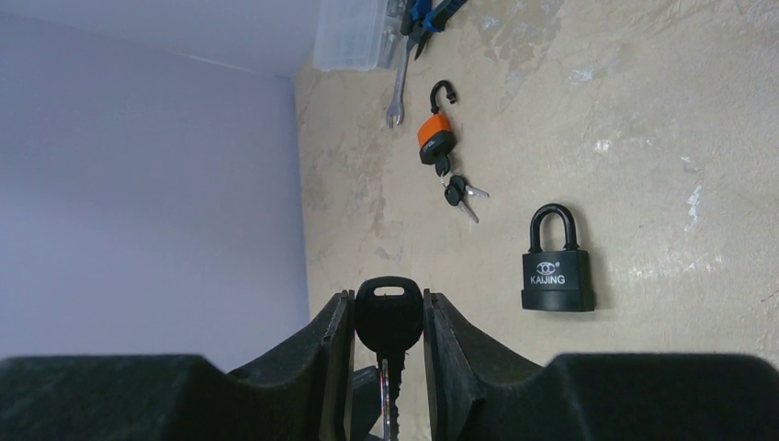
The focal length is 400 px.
Q1. Sweeping the key at (388,314) closer to the shackle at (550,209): fingers go on which side of the key at (388,314), left or right, in the camera view?
A1. Left.

Q2. Seen by the camera, which item is not farther left, the key at (388,314) or the padlock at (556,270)?
A2. The padlock.

Q3. Which vertical edge of the frame is the closest one to the padlock, left or right?
A3. Right.

Q4. Scanning this photo from bottom to top, which of the key at (388,314) or the shackle do you reach last?
A4. The shackle.

Q5. For a time-of-flight sensor at the lens, would the key at (388,314) or the shackle return its echo later? Answer the shackle or the key at (388,314).
A5. The shackle.

Q6. Consider two claims. First: the key at (388,314) is farther from the lens than the padlock. Second: the padlock is farther from the lens than the key at (388,314). Which one is wrong, the second claim or the first claim?
A6. The first claim.

